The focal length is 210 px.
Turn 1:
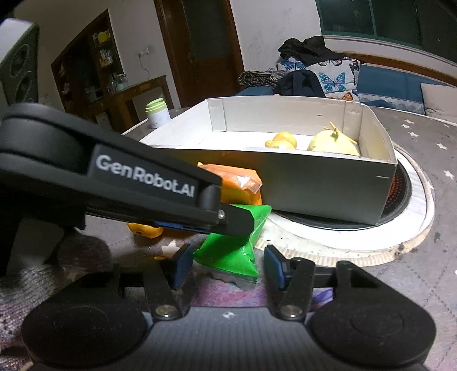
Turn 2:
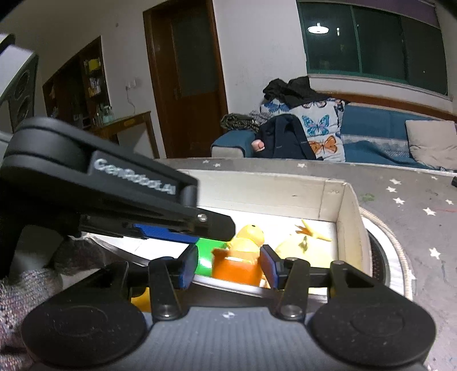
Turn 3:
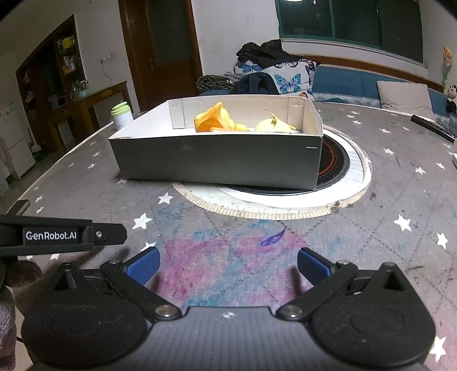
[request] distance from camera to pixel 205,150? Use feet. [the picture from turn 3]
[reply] approx. 0.8 feet
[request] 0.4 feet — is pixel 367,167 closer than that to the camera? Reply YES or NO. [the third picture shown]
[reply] NO
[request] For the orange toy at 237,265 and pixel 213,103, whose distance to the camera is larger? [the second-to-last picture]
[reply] pixel 213,103
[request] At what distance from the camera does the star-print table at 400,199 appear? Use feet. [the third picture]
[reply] approx. 0.7 feet
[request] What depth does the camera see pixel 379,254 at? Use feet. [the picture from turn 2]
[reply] approx. 0.7 feet
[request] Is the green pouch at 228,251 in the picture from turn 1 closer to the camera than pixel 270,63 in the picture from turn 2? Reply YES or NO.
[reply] YES
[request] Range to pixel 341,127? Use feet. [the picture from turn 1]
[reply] approx. 1.0 feet
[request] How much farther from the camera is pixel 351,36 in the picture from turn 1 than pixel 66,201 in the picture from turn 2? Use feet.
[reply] 4.9 feet
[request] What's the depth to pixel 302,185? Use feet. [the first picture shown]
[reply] approx. 0.6 feet
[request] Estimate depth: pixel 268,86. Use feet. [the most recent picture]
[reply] approx. 4.2 feet
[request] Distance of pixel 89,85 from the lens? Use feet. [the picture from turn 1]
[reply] approx. 9.7 feet
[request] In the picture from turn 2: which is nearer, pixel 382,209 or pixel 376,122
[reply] pixel 382,209
